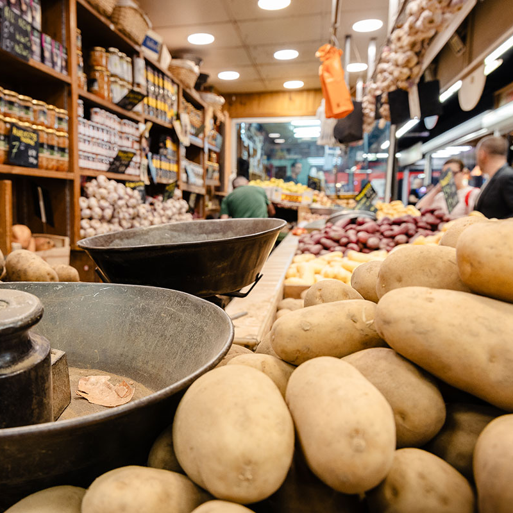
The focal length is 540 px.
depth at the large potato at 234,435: 36 cm.
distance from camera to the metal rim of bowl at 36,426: 35 cm.
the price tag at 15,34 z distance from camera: 129 cm.
